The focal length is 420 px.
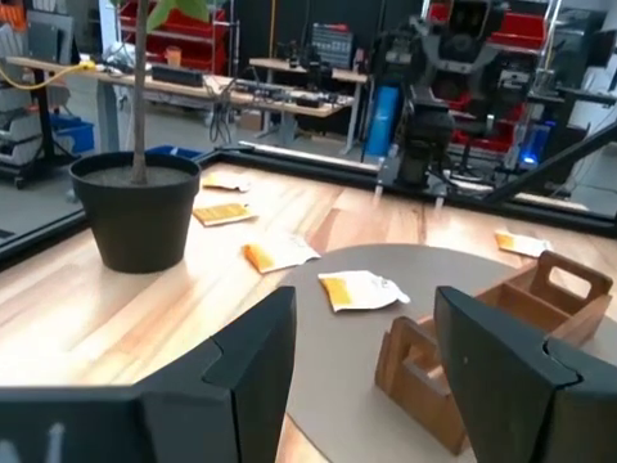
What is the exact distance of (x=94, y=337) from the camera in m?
0.334

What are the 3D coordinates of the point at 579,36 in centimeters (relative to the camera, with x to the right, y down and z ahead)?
(246.7, -177.6, 364.3)

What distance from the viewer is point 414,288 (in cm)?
45.2

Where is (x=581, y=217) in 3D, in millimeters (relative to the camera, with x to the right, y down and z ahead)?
(475, -23, 695)

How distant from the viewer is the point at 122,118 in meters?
3.159

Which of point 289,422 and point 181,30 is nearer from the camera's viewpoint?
point 289,422

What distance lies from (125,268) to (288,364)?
370 millimetres

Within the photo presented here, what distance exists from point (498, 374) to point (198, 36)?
15.662 ft

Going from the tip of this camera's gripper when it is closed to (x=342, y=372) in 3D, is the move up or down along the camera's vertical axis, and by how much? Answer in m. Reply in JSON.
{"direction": "down", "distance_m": 0.090}

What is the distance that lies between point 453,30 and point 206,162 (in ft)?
1.523

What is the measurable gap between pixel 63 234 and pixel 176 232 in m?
0.145

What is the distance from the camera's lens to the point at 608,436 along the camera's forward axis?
0.047 metres

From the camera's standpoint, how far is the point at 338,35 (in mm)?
3871

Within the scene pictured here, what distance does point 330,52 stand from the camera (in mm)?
3907

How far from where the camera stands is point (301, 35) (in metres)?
4.126

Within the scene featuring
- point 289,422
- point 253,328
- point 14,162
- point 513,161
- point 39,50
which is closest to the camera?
point 253,328

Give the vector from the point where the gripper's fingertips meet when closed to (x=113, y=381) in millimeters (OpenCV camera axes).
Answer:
(-152, 85, 188)

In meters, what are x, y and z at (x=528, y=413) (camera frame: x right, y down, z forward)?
(0.035, 0.029, 0.063)

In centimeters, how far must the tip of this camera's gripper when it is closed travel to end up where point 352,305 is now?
29.7

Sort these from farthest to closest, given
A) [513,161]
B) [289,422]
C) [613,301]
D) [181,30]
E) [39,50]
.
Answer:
[181,30] > [513,161] > [39,50] > [613,301] > [289,422]

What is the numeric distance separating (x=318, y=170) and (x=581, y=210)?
0.488 meters

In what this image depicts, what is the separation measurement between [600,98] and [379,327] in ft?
12.954

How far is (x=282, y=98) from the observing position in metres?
2.077

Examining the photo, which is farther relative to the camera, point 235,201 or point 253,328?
point 235,201

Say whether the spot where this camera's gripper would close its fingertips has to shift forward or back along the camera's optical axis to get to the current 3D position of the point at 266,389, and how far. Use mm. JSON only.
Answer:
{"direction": "back", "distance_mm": 33}

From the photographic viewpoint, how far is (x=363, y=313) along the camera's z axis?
39.8 centimetres

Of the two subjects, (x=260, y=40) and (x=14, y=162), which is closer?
(x=14, y=162)
